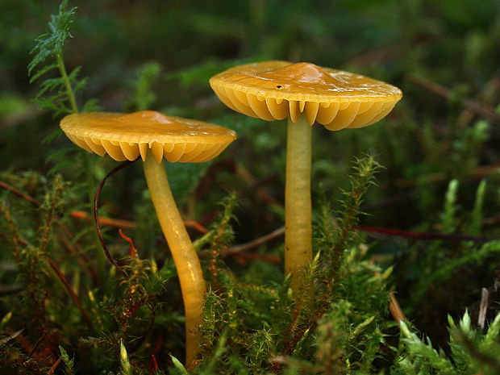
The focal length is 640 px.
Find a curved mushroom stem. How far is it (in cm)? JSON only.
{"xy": [178, 252], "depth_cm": 12.2}
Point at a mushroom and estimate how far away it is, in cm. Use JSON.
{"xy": [152, 152], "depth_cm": 11.7}
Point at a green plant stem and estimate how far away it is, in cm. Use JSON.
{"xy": [85, 157], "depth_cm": 13.5}
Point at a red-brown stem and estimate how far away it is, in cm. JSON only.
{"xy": [70, 292], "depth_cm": 13.0}
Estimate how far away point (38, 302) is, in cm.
12.7
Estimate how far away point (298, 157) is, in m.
0.122
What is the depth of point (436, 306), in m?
0.137
